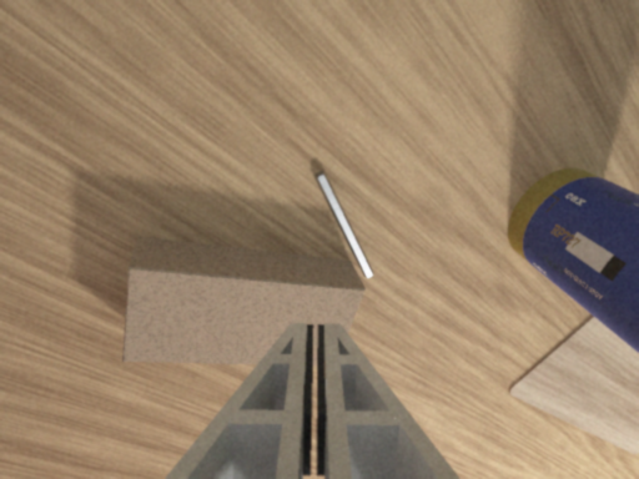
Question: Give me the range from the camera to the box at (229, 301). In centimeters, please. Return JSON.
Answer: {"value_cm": 19.5}

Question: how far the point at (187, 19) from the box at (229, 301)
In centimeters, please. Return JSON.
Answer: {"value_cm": 12.3}

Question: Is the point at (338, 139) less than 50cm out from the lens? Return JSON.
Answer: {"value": true}

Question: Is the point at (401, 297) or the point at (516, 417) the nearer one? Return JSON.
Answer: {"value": "point at (401, 297)"}

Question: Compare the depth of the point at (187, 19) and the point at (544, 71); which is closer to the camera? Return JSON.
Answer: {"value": "point at (187, 19)"}

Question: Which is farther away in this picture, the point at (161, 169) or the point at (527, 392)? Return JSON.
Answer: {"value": "point at (527, 392)"}

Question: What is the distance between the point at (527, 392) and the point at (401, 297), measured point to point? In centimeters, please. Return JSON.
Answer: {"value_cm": 18.1}

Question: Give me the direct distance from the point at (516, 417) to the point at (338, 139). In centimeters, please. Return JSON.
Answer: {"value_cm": 32.4}

